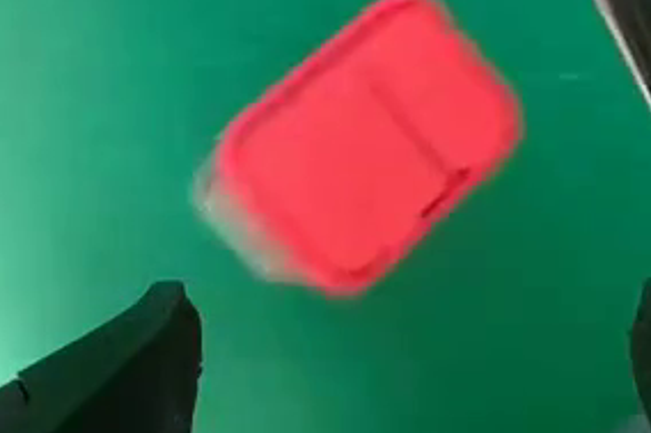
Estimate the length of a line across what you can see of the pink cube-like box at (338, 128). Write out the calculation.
Actual size: about 4.7 cm
Edge pixels: (289, 71), (425, 231)
Size in pixels = sqrt((425 - 289)^2 + (231 - 71)^2) = 210 px
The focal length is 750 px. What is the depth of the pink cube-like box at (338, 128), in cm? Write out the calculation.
Depth = focal length * actual size / size in pixels = 750 * 4.7 / 210 = 16.8 cm
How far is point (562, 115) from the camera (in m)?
0.28
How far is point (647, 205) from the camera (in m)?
0.28
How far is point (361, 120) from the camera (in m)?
0.17
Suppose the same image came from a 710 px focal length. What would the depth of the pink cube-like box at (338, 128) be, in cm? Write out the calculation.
Depth = focal length * actual size / size in pixels = 710 * 4.7 / 210 = 15.9 cm
